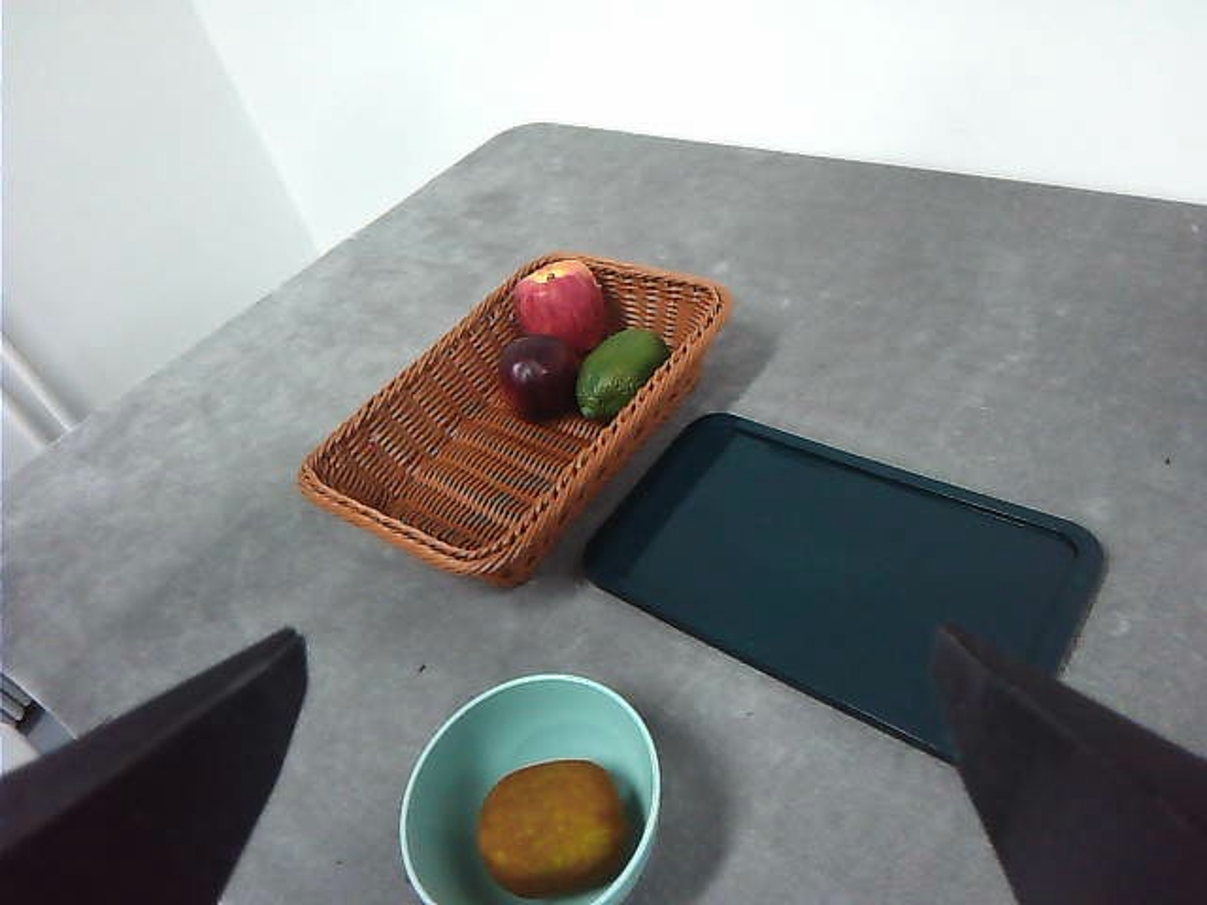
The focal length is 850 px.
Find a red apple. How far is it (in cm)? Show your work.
Position in the image: (559, 302)
Edges: (523, 331), (601, 292)
Size in pixels = √((601 - 523)² + (331 - 292)²) = 87 px
Actual size ≈ 6.5 cm
Depth = focal length × actual size / size in pixels = 850 × 6.5 / 87 = 63.5 cm
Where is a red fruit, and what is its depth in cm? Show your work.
Position in the image: (538, 368)
Edges: (539, 336), (539, 419)
Size in pixels = 419 - 336 = 83 px
Actual size ≈ 5.9 cm
Depth = focal length × actual size / size in pixels = 850 × 5.9 / 83 = 60.4 cm
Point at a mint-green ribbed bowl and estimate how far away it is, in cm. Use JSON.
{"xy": [538, 717], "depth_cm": 43.6}
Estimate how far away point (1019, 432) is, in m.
0.543
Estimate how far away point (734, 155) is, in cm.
88.6
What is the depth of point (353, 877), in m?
0.430
